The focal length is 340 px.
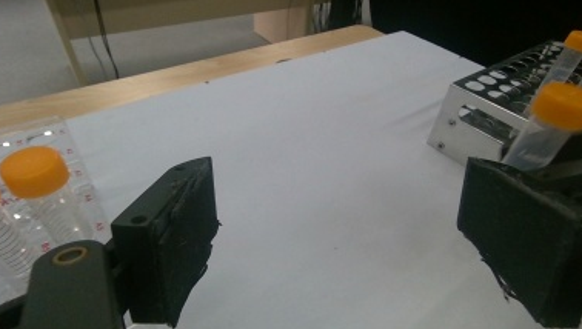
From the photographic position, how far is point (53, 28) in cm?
220.7

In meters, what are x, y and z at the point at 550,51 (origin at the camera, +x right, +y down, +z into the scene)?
(0.318, -0.139, 0.398)

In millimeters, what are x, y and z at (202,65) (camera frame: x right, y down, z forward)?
(-133, -149, 511)

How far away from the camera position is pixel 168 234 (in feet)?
0.228

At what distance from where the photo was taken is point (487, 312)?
0.728 ft

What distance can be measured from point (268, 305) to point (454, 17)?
119.5cm

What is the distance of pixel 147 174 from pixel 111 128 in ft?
0.284

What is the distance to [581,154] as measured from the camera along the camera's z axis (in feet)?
0.519

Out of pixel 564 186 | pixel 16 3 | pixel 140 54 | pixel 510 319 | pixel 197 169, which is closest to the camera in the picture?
pixel 197 169

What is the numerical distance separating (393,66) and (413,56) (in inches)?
2.41

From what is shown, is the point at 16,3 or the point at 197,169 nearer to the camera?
the point at 197,169

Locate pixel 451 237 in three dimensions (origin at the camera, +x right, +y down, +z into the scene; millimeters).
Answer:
(133, 61, 270)

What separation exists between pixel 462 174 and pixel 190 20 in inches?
58.37

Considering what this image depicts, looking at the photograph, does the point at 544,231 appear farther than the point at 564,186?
No

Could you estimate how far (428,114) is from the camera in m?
0.410

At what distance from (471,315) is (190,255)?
22.0 centimetres

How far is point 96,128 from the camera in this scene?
352 mm

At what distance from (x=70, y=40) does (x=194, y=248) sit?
159.4 centimetres

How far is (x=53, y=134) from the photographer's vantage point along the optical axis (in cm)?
23.3

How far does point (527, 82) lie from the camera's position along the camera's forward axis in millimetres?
329

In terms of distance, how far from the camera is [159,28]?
7.467 ft

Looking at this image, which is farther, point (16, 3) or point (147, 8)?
point (16, 3)

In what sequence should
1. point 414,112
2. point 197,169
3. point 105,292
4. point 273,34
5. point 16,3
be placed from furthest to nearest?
1. point 16,3
2. point 273,34
3. point 414,112
4. point 197,169
5. point 105,292
